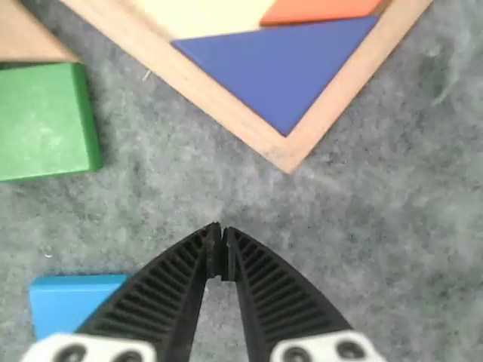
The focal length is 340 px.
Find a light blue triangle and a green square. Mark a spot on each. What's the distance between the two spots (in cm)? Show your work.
Light blue triangle: at (72, 301), depth ~ 12.8 cm
Green square: at (46, 125), depth ~ 11.6 cm
Offset in the image plane ~ 6.4 cm
Depth offset = 12.8 - 11.6 = 1.2 cm
Straight-line distance = sqrt(offset in the image plane**2 + depth offset**2) = sqrt(6.4**2 + 1.2**2) = 6.5 cm
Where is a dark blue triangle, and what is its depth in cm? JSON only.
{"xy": [293, 67], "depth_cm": 11.7}
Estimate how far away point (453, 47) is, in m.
0.123
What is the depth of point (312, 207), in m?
0.134
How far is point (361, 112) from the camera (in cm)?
12.7
